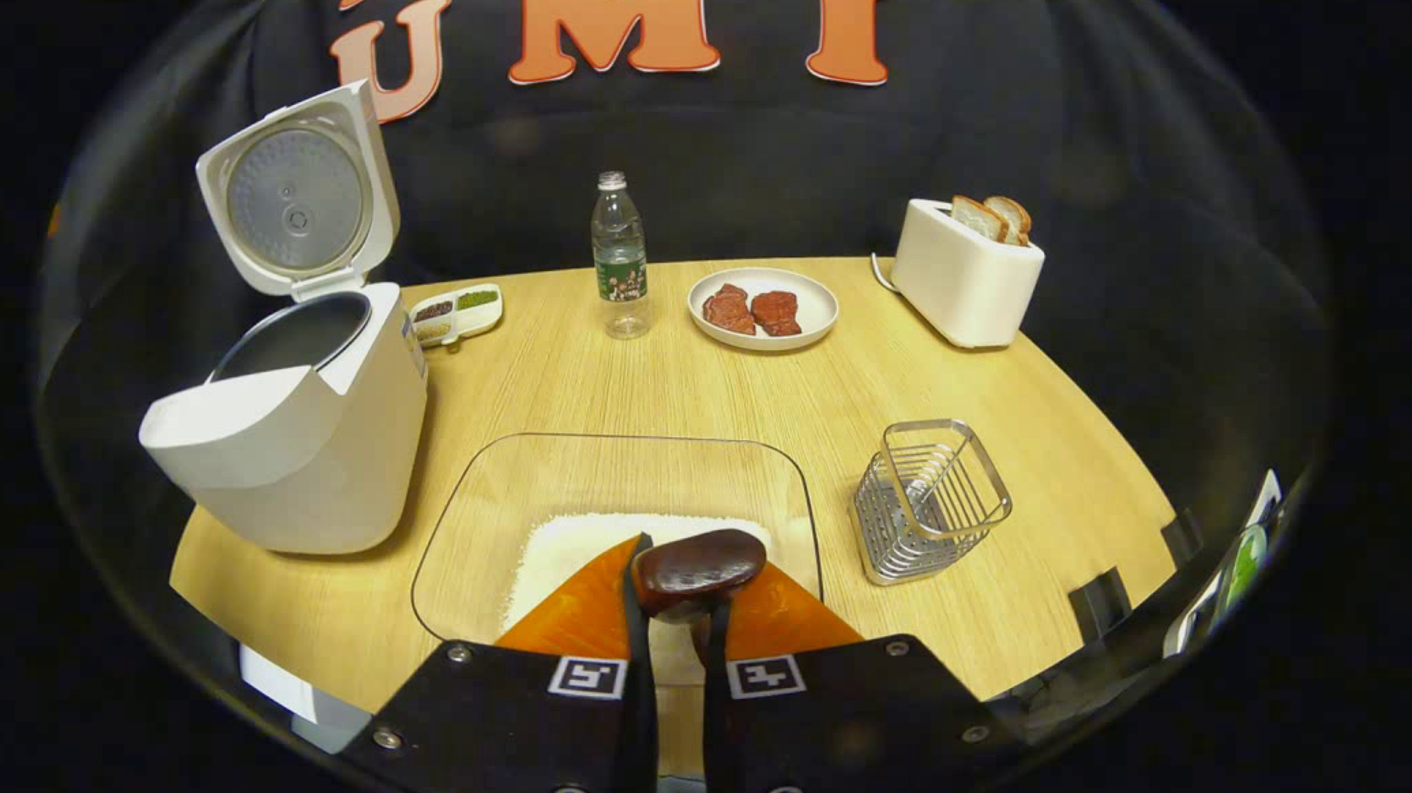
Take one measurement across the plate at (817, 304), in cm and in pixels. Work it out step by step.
Real size ~ 20.2 cm
Edges: (688, 309), (837, 309)
Size in pixels = 837 - 688 = 149 px
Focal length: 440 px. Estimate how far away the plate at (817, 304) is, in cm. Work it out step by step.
Distance from the camera = focal length * real size / size in pixels = 440 * 20.2 / 149 = 59.7 cm
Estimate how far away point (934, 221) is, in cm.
48.5
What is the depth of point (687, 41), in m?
0.550
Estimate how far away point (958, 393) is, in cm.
41.0
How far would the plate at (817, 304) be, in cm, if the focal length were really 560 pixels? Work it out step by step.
Distance from the camera = focal length * real size / size in pixels = 560 * 20.2 / 149 = 75.9 cm
